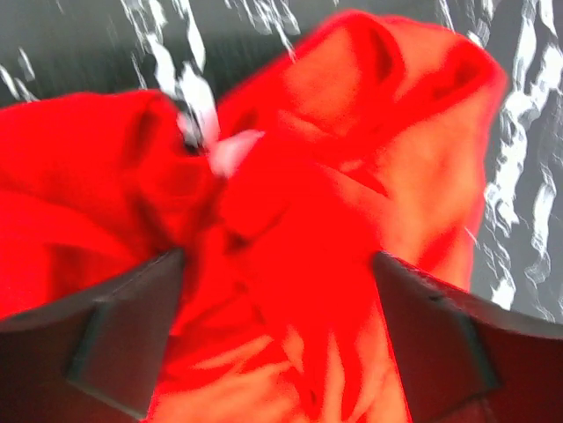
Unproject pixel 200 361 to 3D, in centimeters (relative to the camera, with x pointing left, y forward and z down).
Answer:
(3.2, 13.3, 5.7)

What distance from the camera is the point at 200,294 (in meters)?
0.13

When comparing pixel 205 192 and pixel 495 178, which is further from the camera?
pixel 495 178

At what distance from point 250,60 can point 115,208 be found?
0.08m

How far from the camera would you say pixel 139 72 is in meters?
0.13

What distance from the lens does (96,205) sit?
0.411ft

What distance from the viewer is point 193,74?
135 mm

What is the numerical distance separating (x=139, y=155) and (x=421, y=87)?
0.13 meters

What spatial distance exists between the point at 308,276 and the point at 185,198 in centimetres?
5.8

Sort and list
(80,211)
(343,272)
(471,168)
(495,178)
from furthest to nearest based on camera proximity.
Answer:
(495,178), (471,168), (343,272), (80,211)

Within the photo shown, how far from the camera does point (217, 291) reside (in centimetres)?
13.6

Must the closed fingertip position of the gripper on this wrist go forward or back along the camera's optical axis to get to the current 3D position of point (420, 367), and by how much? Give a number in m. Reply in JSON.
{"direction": "back", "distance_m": 0.047}

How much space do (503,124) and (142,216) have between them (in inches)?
8.19

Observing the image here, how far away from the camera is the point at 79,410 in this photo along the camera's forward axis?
0.249 ft

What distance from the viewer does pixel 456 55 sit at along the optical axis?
16.0cm

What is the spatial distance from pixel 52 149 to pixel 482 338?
13.9 cm

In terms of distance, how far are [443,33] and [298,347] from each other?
0.16m

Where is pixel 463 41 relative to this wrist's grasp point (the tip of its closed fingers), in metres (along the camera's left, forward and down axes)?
(-0.088, 0.013, -0.102)

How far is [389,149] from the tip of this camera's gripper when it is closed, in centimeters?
6.8

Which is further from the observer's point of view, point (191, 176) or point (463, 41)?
point (463, 41)

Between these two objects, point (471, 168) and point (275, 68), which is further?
point (471, 168)

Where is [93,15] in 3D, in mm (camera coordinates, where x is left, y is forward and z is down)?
(66, 119, -70)

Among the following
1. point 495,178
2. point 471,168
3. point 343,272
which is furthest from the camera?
point 495,178

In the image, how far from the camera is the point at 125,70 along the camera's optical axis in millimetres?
126

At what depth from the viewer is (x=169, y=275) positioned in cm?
12.9

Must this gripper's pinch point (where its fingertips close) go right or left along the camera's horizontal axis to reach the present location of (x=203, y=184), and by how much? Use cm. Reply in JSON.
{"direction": "left", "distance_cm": 2.9}

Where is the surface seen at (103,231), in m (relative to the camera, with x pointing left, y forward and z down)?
(0.066, 0.126, 0.006)
